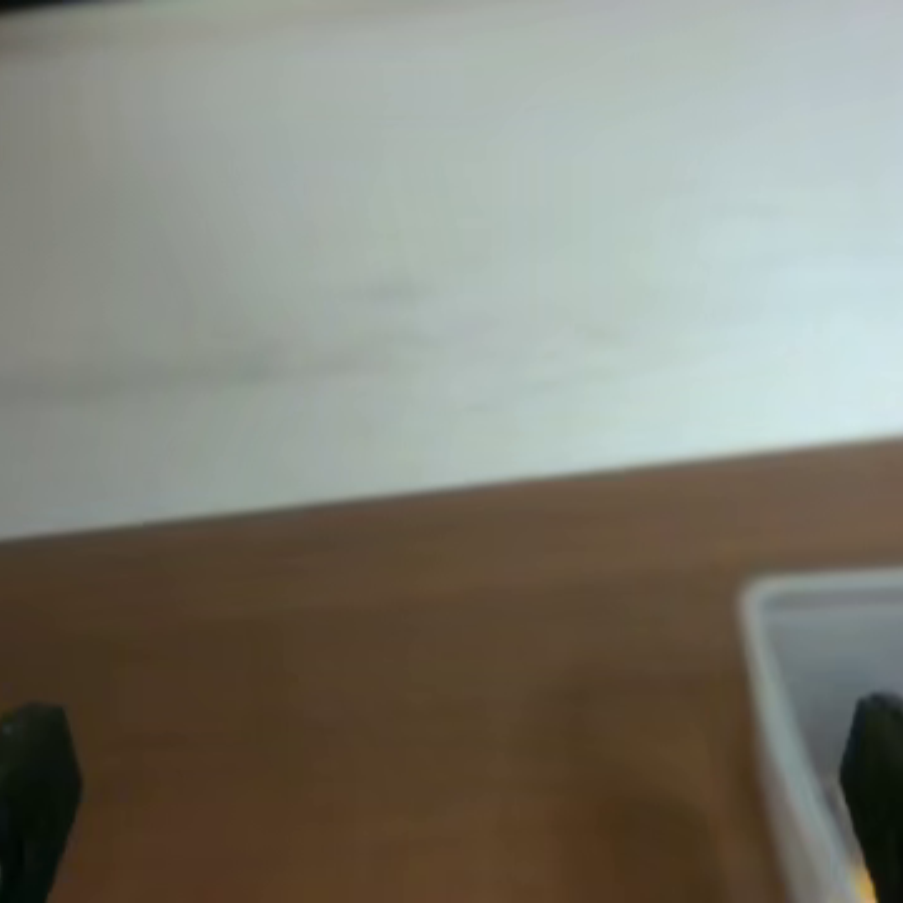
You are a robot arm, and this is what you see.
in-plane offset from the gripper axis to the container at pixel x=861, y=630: Right 169 mm and down 149 mm
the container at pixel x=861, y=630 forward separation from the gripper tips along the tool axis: 208 mm
